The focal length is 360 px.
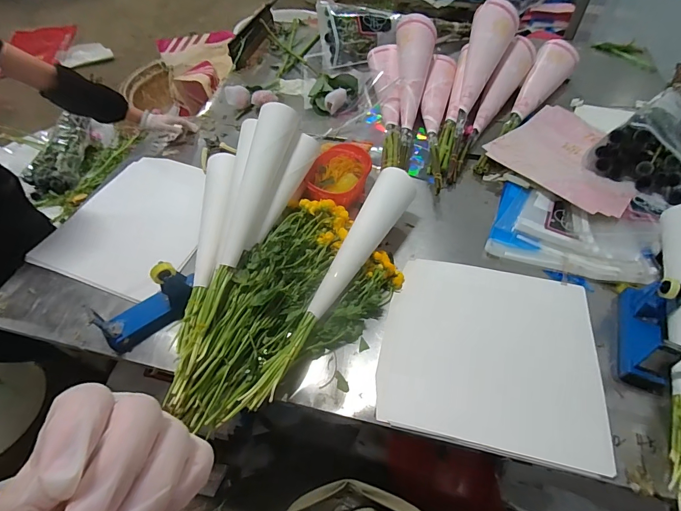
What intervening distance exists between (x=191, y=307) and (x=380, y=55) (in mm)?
1100

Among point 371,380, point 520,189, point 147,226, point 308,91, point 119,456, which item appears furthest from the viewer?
point 308,91

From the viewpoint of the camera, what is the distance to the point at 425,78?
3.818 feet

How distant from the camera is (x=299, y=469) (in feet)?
4.022

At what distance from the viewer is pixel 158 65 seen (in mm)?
1999

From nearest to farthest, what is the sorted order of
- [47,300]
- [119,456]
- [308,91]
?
[119,456], [47,300], [308,91]

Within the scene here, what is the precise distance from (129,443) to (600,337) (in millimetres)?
850

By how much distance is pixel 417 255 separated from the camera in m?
0.885

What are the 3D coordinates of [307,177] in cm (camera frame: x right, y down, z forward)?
(-8.4, -20.1, 93.5)

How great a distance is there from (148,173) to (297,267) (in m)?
0.642

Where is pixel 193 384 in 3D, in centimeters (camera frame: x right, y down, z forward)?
(-26.2, 23.0, 67.0)

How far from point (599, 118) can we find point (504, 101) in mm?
306

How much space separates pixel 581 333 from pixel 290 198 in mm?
705

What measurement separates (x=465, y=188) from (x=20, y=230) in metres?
1.272

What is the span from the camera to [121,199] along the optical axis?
3.541 feet

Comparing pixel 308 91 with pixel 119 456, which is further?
pixel 308 91

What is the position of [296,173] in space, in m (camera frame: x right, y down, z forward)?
(-0.104, -0.197, 0.870)

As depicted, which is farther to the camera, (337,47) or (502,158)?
(337,47)

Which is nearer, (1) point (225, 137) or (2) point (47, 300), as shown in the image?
(2) point (47, 300)

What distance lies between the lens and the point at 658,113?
0.897 metres

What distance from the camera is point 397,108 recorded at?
3.737 ft

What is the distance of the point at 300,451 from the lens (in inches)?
48.30

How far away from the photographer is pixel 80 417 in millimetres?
143
